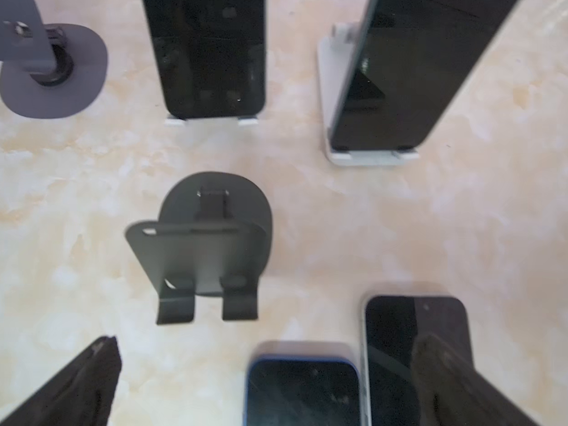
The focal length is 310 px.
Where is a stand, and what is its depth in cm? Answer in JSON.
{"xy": [227, 202], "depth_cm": 21.9}
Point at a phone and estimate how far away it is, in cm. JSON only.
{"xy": [303, 393], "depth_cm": 18.7}
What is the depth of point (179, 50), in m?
0.191
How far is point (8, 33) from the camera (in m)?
0.186
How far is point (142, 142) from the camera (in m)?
0.234
